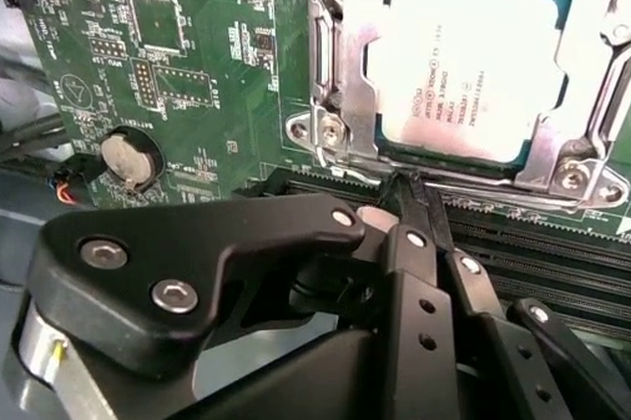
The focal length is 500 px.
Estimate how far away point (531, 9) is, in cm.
11.2
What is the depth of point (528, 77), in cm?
12.1
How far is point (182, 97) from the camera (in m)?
0.163
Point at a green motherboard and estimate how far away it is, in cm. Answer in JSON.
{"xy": [192, 54], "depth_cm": 15.2}
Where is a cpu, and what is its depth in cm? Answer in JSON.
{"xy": [472, 72], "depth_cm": 12.4}
